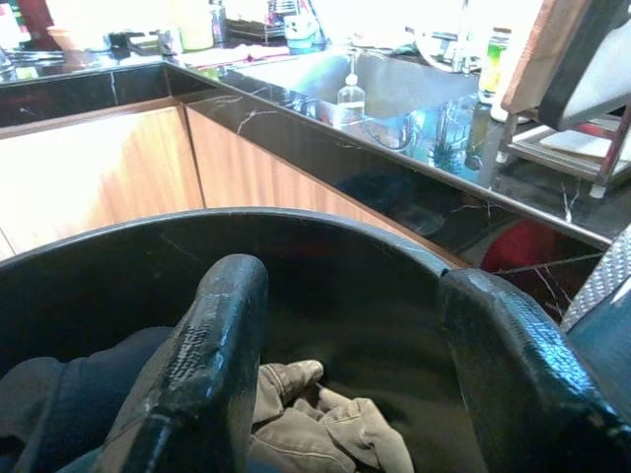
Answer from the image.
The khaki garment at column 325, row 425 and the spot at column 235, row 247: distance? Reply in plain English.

About 13.4 cm apart.

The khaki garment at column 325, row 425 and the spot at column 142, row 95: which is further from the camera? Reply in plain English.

Probably the spot at column 142, row 95.

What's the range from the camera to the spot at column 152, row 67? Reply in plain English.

108.1 cm or so.

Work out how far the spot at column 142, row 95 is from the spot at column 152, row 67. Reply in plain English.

About 7.9 cm apart.

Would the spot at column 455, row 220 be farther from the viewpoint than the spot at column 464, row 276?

yep

